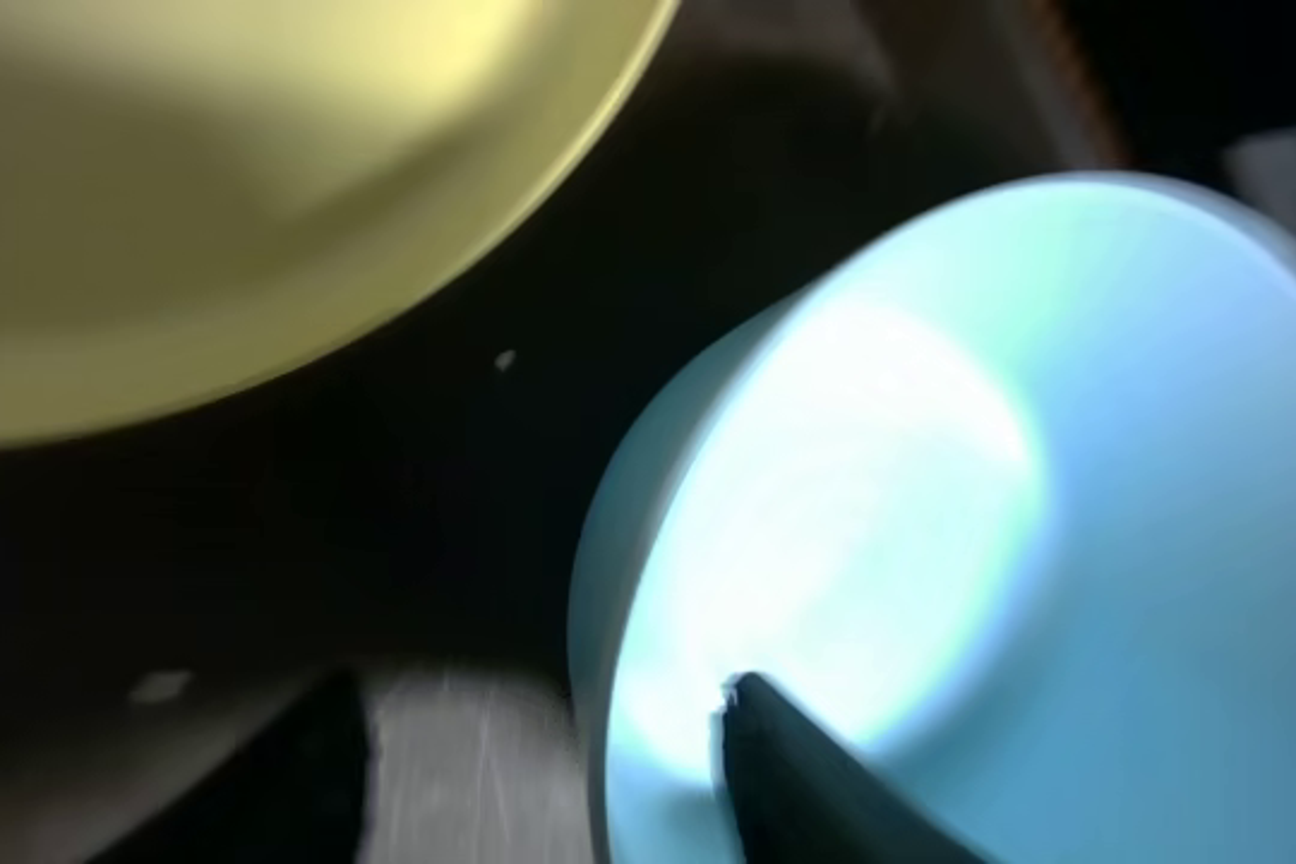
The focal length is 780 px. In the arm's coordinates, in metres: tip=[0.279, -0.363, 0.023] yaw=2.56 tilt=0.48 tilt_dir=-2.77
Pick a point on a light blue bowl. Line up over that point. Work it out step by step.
Light blue bowl: pixel (951, 512)
Going straight down, the gripper lands at: (495, 644)
Error right in the image ≈ 0.071 m
Error up in the image ≈ 0.019 m
Image right, in the arm's axes = (cos(yaw), sin(yaw)) = (cos(2.56), sin(2.56)) = (-0.836, 0.549)
Image up, in the arm's axes = (-sin(yaw), cos(yaw)) = (-0.549, -0.836)
Move = error right × image right + error up × image up = 0.071 × (-0.836, 0.549) + 0.019 × (-0.549, -0.836) = (-0.070, 0.023) m
Goal = tip + move = (0.279, -0.363) + (-0.070, 0.023) = (0.209, -0.340) m
Distance to move = √((-0.070)² + 0.023²) = 0.074 m
Already lined up (within 0.02 m)? 0.074 ≥ 0.02, so no
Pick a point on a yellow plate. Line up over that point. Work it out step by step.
Yellow plate: pixel (123, 195)
Going straight down, the gripper lands at: (495, 644)
Error right in the image ≈ -0.048 m
Error up in the image ≈ 0.063 m
Image right, in the arm's axes = (cos(yaw), sin(yaw)) = (cos(2.56), sin(2.56)) = (-0.836, 0.549)
Image up, in the arm's axes = (-sin(yaw), cos(yaw)) = (-0.549, -0.836)
Move = error right × image right + error up × image up = -0.048 × (-0.836, 0.549) + 0.063 × (-0.549, -0.836) = (0.006, -0.079) m
Goal = tip + move = (0.279, -0.363) + (0.006, -0.079) = (0.285, -0.442) m
Distance to move = √(0.006² + (-0.079)²) = 0.079 m
Already lined up (within 0.02 m)? 0.079 ≥ 0.02, so no
